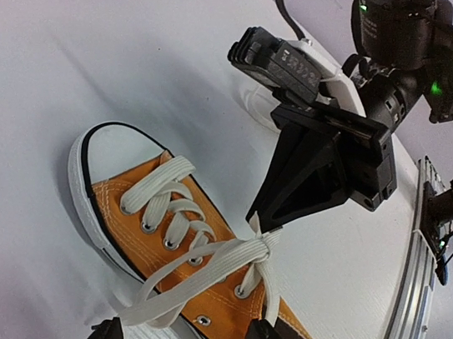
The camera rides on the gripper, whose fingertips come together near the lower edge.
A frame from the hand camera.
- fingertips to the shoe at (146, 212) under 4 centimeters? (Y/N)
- N.
